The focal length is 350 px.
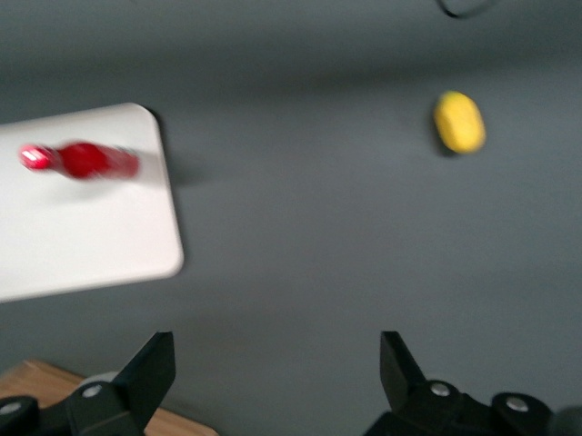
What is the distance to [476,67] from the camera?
0.510m

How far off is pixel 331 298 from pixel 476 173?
0.950 ft

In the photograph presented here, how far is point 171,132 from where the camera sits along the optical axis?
530 mm

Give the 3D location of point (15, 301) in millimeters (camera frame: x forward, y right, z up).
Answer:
(558, -449, -133)

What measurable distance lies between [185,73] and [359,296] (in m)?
0.431

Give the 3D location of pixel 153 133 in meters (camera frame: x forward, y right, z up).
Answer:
(0.530, -0.215, 0.129)

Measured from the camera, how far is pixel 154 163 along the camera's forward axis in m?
0.534

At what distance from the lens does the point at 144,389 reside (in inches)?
4.56

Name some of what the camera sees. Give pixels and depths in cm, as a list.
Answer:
- tray [92,245]: 54.7 cm
- bottle [82,161]: 39.9 cm

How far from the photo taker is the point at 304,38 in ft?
1.686

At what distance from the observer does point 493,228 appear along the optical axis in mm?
529

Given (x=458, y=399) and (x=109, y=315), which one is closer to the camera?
(x=458, y=399)

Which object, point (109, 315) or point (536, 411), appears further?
point (109, 315)

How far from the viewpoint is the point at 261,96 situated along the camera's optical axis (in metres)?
0.523

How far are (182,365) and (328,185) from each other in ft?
1.220

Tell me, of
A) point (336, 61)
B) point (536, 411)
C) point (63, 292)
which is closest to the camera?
point (536, 411)

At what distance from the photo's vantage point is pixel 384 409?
22.01 inches

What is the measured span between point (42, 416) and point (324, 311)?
0.474 metres
